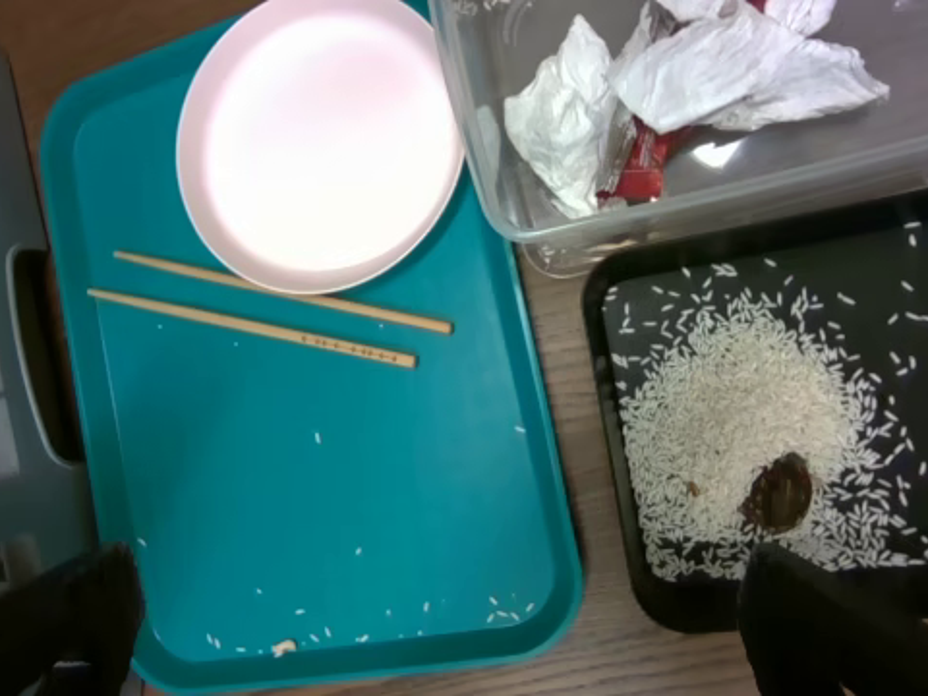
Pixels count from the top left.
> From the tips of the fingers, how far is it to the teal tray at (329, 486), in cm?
~30.3 centimetres
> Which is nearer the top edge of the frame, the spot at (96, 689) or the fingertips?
the fingertips
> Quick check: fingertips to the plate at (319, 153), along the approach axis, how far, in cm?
~33.4 centimetres
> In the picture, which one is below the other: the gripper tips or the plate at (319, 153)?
the gripper tips
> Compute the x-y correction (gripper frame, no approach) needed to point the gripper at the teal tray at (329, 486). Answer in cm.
left by 6.8 centimetres, down by 16.8 centimetres
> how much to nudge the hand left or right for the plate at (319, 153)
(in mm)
left by 76 millimetres
